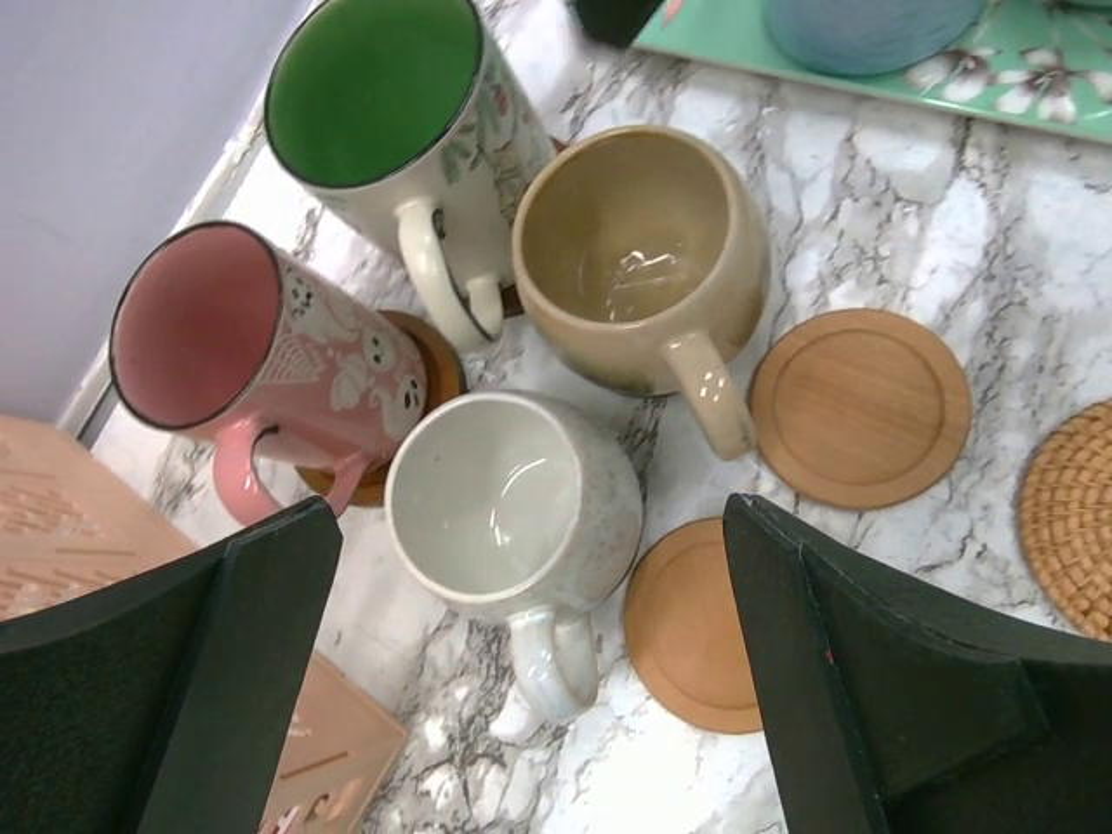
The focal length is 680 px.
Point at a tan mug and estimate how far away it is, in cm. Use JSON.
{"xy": [638, 233], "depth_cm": 31.5}
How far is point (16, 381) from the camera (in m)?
0.426
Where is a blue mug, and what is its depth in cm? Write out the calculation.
Position in the image: (836, 35)
Edge pixels: (772, 38), (956, 38)
Span in pixels = 956 - 772 = 184 px
Actual span ≈ 8.3 cm
Distance from the camera = focal length · actual span / span in pixels = 680 · 8.3 / 184 = 30.7 cm
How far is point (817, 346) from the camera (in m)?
0.307
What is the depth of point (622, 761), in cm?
29.9
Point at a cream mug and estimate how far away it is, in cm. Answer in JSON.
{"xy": [511, 503], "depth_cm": 32.3}
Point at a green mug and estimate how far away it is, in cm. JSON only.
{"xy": [403, 120], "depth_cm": 34.4}
